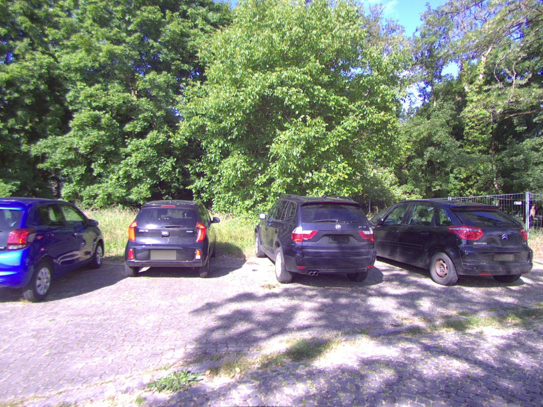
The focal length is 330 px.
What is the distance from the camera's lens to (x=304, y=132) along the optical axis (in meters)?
12.3

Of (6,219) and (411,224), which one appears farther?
(411,224)

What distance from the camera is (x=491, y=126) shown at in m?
33.4

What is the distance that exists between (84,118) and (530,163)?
1160 inches

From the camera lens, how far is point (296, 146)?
41.6ft

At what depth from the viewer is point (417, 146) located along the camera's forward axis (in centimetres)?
3131

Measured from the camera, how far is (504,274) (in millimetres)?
7101

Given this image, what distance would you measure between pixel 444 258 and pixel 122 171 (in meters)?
15.3

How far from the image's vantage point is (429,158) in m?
31.5

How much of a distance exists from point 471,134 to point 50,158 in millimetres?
30175

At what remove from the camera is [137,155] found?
1631 cm

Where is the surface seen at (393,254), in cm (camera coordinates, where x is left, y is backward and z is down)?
(-294, -817, 120)

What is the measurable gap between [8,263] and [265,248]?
5055mm

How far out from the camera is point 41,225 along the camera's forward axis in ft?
16.2

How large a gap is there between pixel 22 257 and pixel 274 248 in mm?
4227

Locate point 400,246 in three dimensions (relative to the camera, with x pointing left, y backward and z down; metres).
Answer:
(-3.01, -7.88, 0.96)

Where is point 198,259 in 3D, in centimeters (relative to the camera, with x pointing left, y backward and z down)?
(138, -621, 102)

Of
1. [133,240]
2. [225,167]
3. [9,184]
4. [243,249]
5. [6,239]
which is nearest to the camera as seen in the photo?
[6,239]

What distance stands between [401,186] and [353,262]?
22977mm

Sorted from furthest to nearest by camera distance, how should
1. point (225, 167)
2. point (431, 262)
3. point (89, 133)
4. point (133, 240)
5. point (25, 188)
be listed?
point (25, 188)
point (89, 133)
point (225, 167)
point (431, 262)
point (133, 240)

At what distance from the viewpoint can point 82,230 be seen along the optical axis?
658 cm

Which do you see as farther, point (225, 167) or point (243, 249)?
point (225, 167)
